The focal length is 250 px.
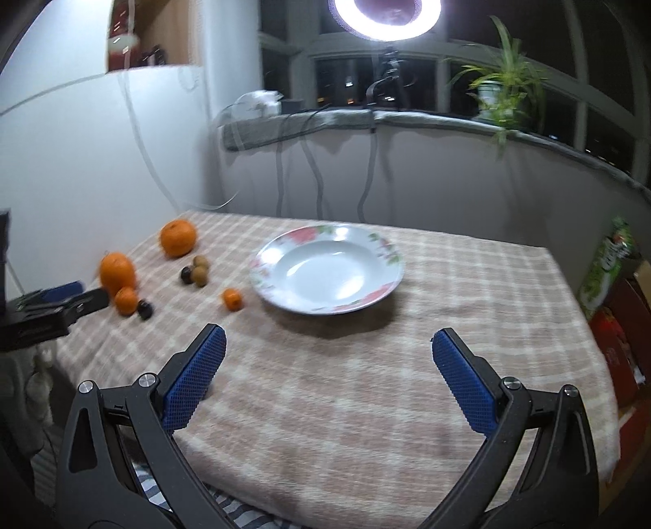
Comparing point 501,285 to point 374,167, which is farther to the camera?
point 374,167

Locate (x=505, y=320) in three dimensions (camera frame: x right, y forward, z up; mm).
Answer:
(202, 224, -72)

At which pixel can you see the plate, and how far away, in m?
[327, 271], 0.317 m

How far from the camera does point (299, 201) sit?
65.2cm

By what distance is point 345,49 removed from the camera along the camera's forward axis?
0.935 m

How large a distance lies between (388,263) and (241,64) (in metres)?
0.805

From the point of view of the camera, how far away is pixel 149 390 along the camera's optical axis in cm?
5.6

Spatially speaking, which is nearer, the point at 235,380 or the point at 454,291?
the point at 235,380

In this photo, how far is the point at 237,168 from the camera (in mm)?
646

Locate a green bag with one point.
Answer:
(614, 261)

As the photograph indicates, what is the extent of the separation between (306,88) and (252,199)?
2.708 ft

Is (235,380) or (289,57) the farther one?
(289,57)

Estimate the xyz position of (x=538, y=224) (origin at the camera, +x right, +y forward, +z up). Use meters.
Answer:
(0.532, 0.463, 0.083)

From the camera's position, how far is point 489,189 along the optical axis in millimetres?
475

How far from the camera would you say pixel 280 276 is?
0.996 ft

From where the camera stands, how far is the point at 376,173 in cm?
55.1

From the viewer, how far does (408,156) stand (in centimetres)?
50.4

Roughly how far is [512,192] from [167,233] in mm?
718

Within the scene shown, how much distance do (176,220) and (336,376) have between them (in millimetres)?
370
